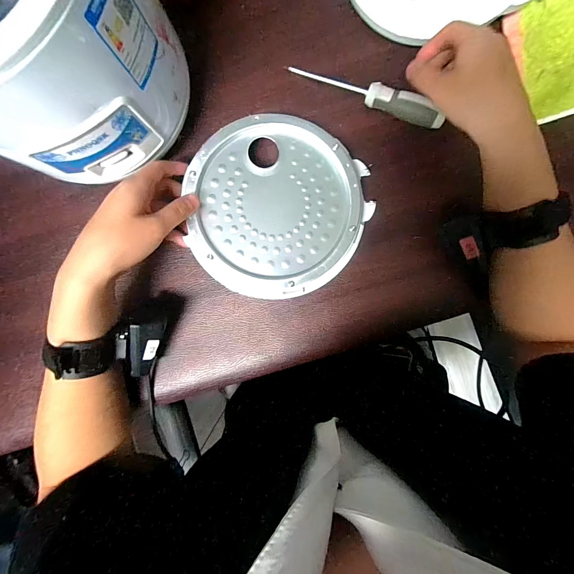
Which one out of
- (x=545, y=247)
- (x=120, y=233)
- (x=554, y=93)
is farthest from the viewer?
(x=554, y=93)

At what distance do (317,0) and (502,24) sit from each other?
220 mm

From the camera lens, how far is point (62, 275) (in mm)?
247

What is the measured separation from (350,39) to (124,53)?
263 mm

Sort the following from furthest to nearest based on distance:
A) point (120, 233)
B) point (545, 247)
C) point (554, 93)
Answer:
point (554, 93)
point (545, 247)
point (120, 233)

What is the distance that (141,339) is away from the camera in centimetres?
30.0

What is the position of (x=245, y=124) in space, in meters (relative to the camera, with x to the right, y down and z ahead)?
(-0.045, -0.179, 0.315)

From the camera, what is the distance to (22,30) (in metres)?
0.164

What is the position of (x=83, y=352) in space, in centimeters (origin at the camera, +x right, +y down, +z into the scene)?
(-18.3, 5.9, 27.1)

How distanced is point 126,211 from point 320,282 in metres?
0.204

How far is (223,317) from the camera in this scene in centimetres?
35.1

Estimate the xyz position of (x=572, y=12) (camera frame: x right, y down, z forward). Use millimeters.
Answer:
(300, -289, 289)

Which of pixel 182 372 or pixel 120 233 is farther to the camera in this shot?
pixel 182 372

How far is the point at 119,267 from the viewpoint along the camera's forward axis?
0.832 feet

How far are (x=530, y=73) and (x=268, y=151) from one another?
316 mm

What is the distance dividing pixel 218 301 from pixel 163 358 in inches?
3.72

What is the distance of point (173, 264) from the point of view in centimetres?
35.1

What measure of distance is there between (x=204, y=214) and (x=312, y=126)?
0.155m

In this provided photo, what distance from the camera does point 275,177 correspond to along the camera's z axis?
0.323 m

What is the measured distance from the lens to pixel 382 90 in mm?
316

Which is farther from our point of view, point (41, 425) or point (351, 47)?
point (351, 47)

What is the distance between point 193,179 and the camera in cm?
31.4

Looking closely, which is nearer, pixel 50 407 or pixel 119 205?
pixel 119 205
